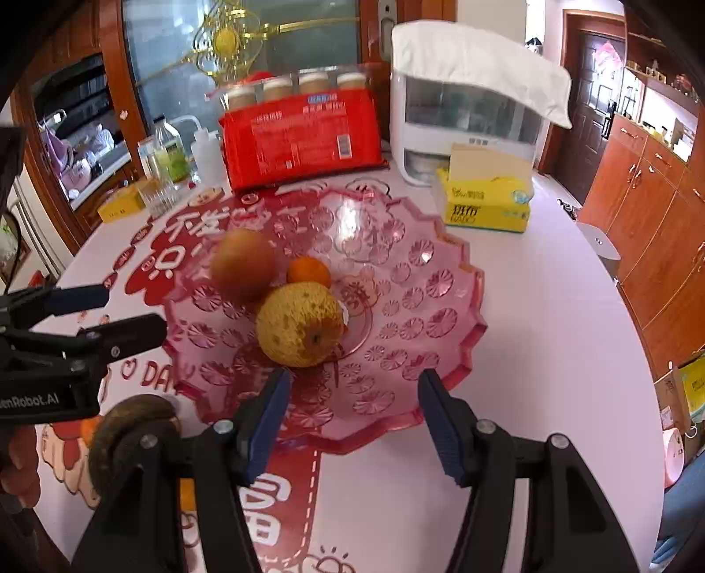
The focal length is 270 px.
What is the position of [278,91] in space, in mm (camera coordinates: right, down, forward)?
(-130, -366, 345)

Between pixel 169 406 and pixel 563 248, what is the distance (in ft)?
1.83

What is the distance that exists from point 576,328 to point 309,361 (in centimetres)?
30.6

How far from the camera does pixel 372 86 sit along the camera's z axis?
0.38 metres

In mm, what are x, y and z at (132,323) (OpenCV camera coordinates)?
(-106, 10, 97)

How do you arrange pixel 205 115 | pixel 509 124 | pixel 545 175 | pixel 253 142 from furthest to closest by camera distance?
pixel 545 175
pixel 205 115
pixel 253 142
pixel 509 124

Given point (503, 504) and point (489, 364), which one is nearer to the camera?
point (503, 504)

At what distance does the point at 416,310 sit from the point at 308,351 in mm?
103

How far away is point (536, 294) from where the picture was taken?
27.5cm

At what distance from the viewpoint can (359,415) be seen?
0.16 metres

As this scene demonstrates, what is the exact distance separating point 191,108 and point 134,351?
702 mm

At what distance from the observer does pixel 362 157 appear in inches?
17.08

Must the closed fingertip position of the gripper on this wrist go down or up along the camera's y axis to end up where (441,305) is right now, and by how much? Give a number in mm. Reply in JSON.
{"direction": "up", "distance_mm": 35}

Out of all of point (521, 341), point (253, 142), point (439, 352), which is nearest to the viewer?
point (439, 352)

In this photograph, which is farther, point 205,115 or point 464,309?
point 205,115

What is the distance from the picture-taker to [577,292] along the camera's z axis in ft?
0.90

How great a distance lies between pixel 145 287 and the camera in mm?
311

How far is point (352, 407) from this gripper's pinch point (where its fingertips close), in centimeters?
5.4

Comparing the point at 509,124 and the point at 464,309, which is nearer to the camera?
the point at 464,309

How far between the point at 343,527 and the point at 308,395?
0.12 meters

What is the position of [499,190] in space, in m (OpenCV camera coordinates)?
(0.204, -0.158, 0.312)

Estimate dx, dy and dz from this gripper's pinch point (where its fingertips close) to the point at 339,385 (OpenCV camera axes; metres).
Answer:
(-0.014, 0.034, 0.094)

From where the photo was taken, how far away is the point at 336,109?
0.37 metres

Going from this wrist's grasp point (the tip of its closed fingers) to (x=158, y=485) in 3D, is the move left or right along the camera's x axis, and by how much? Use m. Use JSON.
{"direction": "left", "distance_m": 0.053}

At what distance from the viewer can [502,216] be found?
324 mm

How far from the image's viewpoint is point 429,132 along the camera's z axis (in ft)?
1.09

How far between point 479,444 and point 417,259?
0.21 meters
